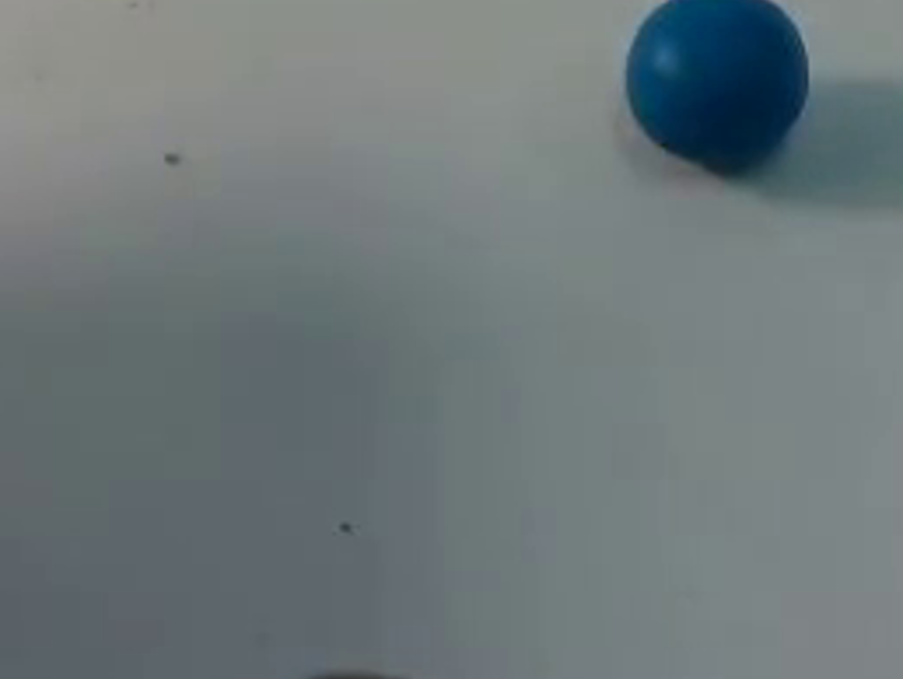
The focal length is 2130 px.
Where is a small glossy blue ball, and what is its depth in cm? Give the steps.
Location: (719, 71)
Endpoints: (634, 34), (800, 117)
Size in pixels = sqrt((800 - 634)^2 + (117 - 34)^2) = 186 px
Real size ≈ 4.5 cm
Depth = focal length * real size / size in pixels = 2130 * 4.5 / 186 = 51.5 cm
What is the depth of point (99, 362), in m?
0.505
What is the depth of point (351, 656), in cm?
44.9
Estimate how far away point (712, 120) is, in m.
0.511
